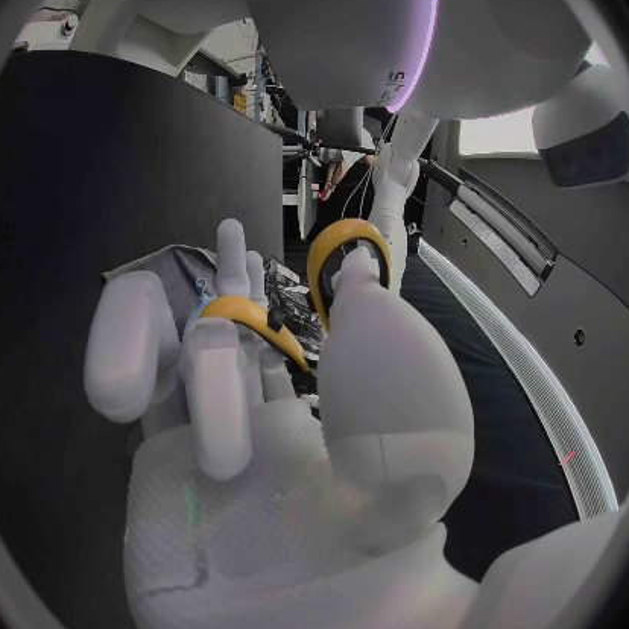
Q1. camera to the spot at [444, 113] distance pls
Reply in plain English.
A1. The spot at [444, 113] sits about 7.3 inches away.

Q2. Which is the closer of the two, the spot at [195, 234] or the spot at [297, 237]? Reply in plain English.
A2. Should be the spot at [195, 234].

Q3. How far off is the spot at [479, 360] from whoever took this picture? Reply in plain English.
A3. Roughly 49.1 inches.

